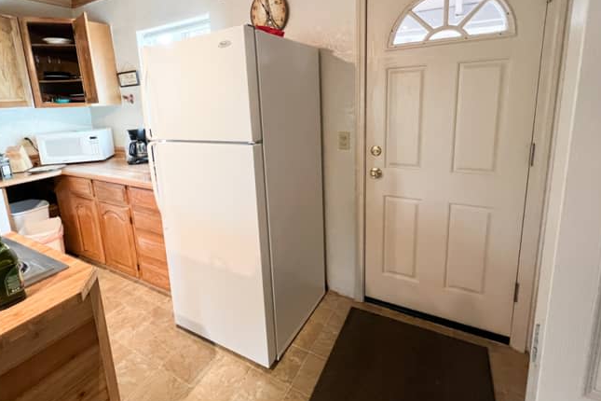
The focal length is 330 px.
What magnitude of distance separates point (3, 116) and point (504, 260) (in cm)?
400

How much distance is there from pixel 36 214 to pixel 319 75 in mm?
2528

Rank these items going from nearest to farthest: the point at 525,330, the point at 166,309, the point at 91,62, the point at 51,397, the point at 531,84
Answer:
the point at 51,397
the point at 531,84
the point at 525,330
the point at 166,309
the point at 91,62

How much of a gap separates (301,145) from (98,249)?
6.81 feet

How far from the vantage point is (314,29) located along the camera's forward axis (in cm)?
199

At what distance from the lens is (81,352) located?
1.04 m

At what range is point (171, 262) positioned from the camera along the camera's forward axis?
1967 mm

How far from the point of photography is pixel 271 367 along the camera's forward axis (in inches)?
70.8

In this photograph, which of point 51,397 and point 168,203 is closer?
point 51,397

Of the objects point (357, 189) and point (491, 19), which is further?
point (357, 189)

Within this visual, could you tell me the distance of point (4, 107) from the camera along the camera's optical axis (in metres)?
2.54

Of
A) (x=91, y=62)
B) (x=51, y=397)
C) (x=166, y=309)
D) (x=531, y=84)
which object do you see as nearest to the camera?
(x=51, y=397)

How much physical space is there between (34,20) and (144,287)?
2.41 m

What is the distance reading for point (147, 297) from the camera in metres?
2.44

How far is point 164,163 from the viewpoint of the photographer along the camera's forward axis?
5.79ft

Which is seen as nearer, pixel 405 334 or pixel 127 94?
pixel 405 334

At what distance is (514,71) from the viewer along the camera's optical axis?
5.23 ft

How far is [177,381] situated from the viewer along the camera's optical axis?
1.72m

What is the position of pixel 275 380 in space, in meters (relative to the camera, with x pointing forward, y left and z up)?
(1.73, 0.14, -0.93)

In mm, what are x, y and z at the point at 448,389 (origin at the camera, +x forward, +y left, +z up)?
(1669, -715, -913)

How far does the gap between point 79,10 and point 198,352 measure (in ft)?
11.1

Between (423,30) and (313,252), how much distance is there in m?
1.44

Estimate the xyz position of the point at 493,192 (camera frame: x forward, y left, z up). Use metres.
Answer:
(1.79, -1.02, 0.05)
